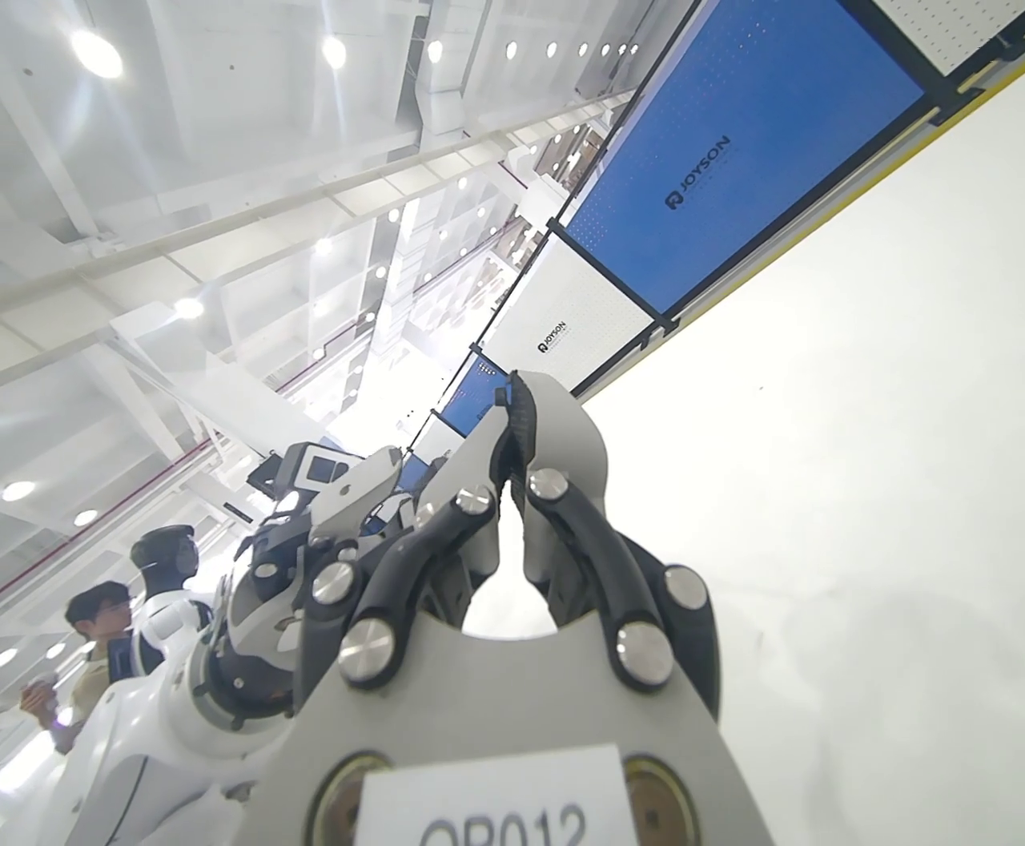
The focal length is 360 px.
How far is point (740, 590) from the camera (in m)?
0.182
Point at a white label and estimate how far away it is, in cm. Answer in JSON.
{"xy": [567, 797], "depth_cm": 4.3}
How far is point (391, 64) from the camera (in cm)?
357.4
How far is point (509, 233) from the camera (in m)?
5.939
